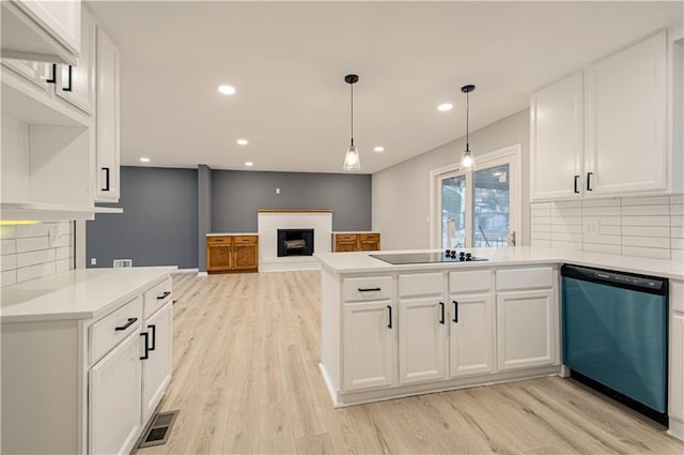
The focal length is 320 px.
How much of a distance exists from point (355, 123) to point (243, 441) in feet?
11.1

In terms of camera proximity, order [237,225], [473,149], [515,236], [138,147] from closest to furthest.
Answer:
[515,236] < [473,149] < [138,147] < [237,225]

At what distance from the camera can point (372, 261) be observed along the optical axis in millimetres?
2268

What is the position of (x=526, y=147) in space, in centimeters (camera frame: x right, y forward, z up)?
(196, 336, 85)

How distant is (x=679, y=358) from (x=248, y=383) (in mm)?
2639

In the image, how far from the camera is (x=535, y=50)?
2.23 meters

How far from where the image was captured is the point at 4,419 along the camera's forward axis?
3.65 feet

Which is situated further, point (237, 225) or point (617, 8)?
point (237, 225)

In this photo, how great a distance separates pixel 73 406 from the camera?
116 centimetres

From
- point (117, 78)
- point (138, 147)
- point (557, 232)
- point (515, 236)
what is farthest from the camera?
point (138, 147)

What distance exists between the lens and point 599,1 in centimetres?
174

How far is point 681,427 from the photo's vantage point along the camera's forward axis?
67.6 inches

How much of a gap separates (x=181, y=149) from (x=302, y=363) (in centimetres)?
434

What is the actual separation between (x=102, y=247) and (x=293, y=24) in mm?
7152

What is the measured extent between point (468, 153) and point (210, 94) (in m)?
2.46

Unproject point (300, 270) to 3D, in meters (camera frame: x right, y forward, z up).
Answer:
(-0.99, 7.59, -1.02)

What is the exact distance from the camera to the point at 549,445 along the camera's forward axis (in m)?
1.68

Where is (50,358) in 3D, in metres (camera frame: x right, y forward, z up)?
(-1.06, 1.15, -0.47)

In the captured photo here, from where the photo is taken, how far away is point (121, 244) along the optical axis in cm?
691

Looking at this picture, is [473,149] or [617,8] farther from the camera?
[473,149]

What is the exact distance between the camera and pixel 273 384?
234 centimetres

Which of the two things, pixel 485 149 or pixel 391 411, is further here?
pixel 485 149

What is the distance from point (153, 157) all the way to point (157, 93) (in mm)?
3617
